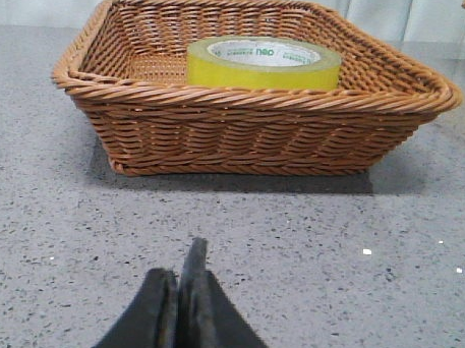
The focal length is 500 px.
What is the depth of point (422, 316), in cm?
21.6
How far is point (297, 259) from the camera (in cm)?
24.9
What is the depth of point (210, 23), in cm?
56.0
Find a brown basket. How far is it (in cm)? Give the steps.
Position in the image: (251, 134)
Edge pixels: (57, 87), (457, 87)
Size in pixels = 457 - 57 = 400 px
Real size ~ 23.3 cm
Depth = focal length * real size / size in pixels = 500 * 23.3 / 400 = 29.1 cm
